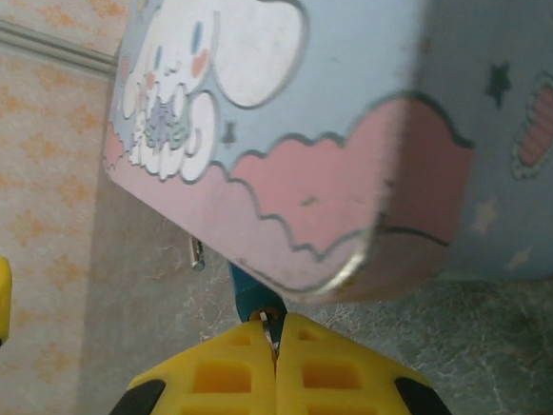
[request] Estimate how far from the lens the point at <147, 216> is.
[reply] Its depth is about 37.1cm.
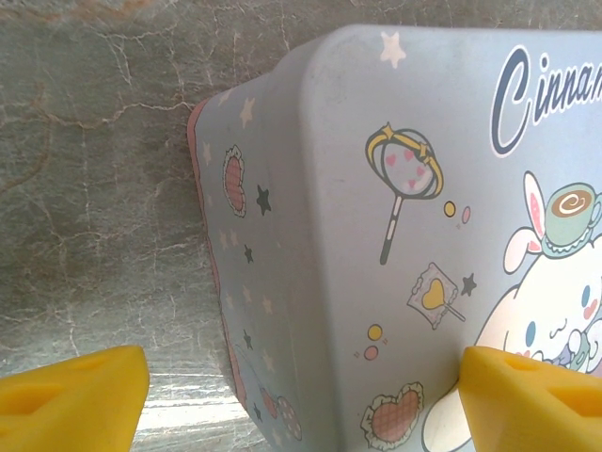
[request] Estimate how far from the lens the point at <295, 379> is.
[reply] Its depth is about 8.7cm.
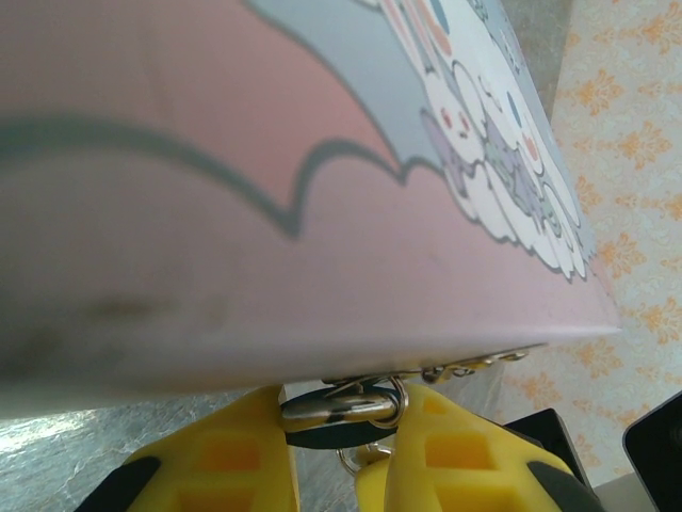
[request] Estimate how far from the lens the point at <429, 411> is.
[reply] Its depth is about 7.9cm.
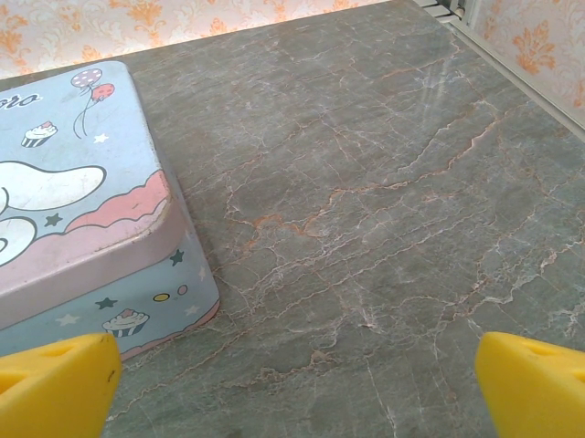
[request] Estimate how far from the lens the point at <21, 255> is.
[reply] Its depth is about 11.0cm.
